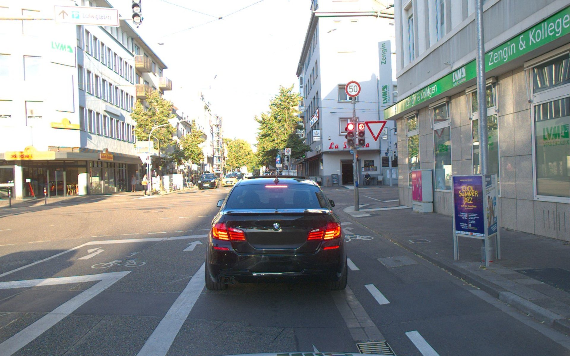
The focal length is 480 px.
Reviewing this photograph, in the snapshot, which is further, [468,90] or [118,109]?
[118,109]

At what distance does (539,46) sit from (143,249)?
8.43 metres

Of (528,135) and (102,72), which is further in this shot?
(102,72)

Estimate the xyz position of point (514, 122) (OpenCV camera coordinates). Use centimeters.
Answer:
(478, -107, 1017)

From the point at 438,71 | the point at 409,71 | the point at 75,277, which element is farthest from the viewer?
the point at 409,71

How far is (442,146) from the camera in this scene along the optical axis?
14861 mm

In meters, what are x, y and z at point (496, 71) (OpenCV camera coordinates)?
(4.42, -2.12, 10.25)

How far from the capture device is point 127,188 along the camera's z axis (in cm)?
4896

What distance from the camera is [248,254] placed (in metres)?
5.66

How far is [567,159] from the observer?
8.42 meters

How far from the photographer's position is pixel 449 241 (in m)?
9.28

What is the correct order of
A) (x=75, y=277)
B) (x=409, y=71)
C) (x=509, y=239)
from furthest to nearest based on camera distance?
(x=409, y=71) > (x=509, y=239) > (x=75, y=277)

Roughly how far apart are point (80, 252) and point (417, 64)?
12.2 meters

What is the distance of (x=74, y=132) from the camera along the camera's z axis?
118ft

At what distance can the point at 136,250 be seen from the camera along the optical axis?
32.8 feet

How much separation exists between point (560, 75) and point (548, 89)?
84 centimetres

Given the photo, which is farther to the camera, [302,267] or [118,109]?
[118,109]

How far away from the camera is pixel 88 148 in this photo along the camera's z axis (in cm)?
3819

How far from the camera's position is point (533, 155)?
9.52 meters

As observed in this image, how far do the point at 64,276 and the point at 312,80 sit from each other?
50176 mm

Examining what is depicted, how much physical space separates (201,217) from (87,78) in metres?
27.2

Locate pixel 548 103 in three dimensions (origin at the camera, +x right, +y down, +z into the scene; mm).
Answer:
(5117, -1350, 9478)

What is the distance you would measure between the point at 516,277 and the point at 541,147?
4.28m
